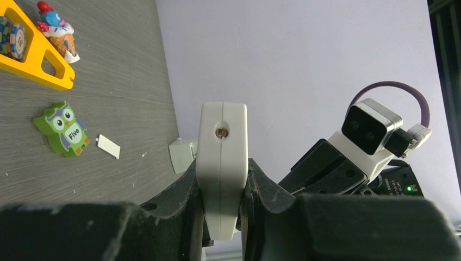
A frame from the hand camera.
The green owl block measures 0.05 meters across.
The longest visible dimension of the green owl block is 0.07 meters.
The photo places the yellow board at a depth of 0.28 meters.
The camera sees the green owl block at a depth of 0.31 meters.
